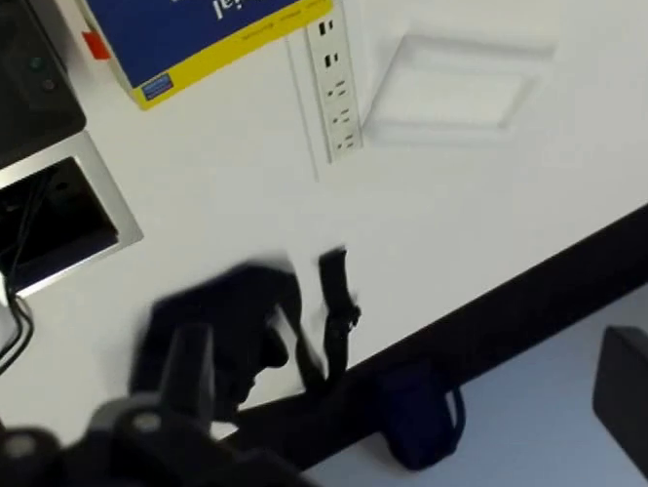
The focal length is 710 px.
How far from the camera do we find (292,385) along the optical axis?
3.713 feet

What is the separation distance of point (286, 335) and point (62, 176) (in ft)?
1.313

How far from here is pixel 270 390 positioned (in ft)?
3.650

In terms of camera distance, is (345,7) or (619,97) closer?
(345,7)

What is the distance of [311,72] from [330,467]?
287.7cm

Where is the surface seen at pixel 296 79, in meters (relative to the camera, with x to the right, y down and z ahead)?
(-0.028, -0.161, 0.711)

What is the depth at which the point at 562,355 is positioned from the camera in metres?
3.386

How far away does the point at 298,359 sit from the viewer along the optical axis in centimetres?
106.0

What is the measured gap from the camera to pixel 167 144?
687mm

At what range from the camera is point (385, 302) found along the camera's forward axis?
1092 mm

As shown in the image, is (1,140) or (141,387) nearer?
(1,140)

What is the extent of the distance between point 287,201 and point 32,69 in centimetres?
38.2

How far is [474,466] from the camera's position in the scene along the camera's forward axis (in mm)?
3170

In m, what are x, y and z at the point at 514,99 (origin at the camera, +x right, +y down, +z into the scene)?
(0.228, -0.174, 0.898)

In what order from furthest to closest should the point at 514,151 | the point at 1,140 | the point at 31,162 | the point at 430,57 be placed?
the point at 514,151 > the point at 430,57 > the point at 31,162 > the point at 1,140

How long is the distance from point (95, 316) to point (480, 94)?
517 mm

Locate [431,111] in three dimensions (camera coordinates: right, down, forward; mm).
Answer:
(121, -151, 841)

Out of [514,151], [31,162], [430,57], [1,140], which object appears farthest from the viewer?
[514,151]

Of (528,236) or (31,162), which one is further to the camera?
(528,236)

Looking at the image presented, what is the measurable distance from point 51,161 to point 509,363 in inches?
120.28

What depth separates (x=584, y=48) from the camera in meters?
0.896

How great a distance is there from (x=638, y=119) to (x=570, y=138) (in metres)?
0.129

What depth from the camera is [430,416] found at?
3143 millimetres
